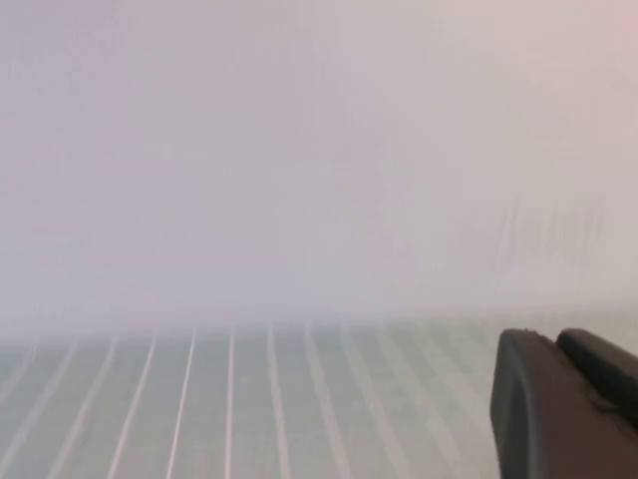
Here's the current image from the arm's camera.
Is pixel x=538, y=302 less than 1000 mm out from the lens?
yes
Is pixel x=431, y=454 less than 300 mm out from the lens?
no
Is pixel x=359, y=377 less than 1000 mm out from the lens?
yes
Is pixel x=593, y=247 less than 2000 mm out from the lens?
yes
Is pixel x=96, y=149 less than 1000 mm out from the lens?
yes
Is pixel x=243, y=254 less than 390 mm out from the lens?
no
